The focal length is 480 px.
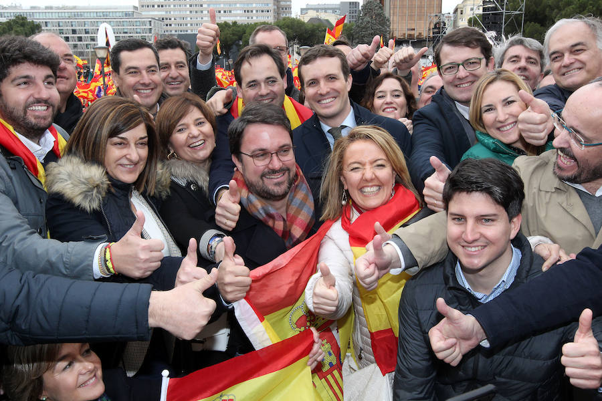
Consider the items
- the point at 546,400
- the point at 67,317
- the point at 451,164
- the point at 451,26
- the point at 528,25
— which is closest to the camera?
the point at 67,317

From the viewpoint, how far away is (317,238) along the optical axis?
294 cm

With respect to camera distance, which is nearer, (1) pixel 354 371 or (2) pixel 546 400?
(2) pixel 546 400

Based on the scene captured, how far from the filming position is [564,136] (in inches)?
101

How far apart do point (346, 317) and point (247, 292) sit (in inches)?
30.6

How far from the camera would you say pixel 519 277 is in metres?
2.34

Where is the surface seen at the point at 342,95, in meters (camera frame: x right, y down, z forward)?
(0.34, -0.86, 3.88)

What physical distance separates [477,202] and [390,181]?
0.77 metres

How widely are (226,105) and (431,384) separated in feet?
8.98

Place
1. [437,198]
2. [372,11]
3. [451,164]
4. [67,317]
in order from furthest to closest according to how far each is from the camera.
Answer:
[372,11]
[451,164]
[437,198]
[67,317]

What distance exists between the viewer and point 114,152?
2857 millimetres

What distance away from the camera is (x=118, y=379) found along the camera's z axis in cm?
249

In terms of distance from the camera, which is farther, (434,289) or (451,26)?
(451,26)

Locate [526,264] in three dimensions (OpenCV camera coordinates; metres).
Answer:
(1.11, 0.31, 2.34)

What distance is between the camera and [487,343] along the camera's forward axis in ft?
7.09

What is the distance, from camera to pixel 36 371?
222cm

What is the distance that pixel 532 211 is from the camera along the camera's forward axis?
2.64m

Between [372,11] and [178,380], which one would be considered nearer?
[178,380]

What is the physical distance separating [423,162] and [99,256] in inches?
78.8

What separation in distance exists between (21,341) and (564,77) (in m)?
4.05

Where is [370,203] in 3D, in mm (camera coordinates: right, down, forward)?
(431, 19, 2971)

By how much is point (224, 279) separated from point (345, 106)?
6.56 ft

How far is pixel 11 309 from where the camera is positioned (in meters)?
1.89
